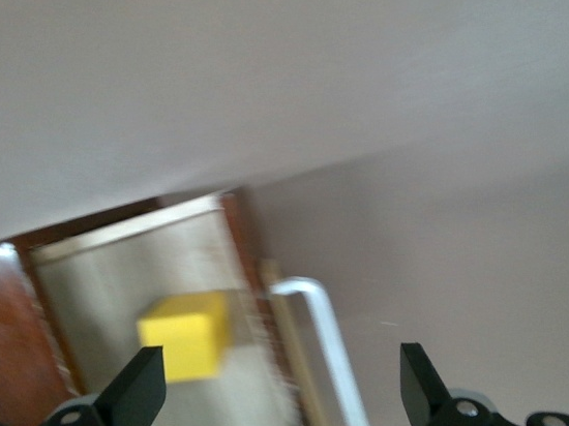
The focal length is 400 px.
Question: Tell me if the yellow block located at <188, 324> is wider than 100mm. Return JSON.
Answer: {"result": false}

